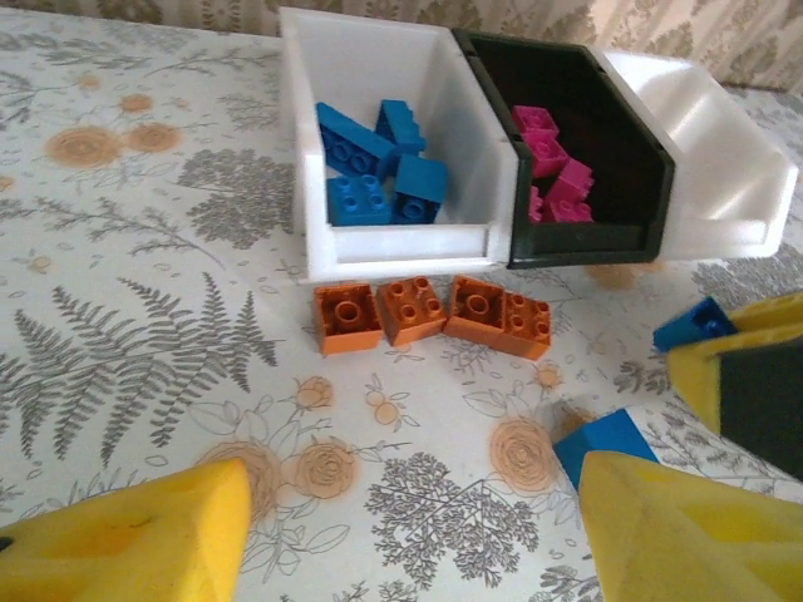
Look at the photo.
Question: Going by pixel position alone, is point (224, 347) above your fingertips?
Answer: Yes.

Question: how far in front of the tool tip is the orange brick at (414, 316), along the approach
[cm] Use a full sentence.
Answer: Looking down the gripper's axis, the fingertips are behind the orange brick at (414, 316) by 16.7 cm.

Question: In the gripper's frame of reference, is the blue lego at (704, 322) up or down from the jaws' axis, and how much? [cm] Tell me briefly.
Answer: Move the gripper 3.7 cm down.

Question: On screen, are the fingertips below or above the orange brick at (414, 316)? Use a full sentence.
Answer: The fingertips appear below the orange brick at (414, 316) in the picture.

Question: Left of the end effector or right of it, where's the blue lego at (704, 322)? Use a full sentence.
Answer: To grasp the blue lego at (704, 322), the jaws have to slide right.

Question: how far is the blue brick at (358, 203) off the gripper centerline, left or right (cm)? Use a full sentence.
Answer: To be in line with the blue brick at (358, 203), the fingertips should slide 2.9 cm to the left.

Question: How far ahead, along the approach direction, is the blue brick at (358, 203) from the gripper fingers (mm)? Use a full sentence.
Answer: In the pointing direction, the distance still to close between the jaws and the blue brick at (358, 203) is 203 mm.

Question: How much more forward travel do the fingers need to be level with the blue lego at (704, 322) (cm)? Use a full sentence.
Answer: Projected onto the approach axis, the distance from the fingertips to the blue lego at (704, 322) comes to 13.3 cm.

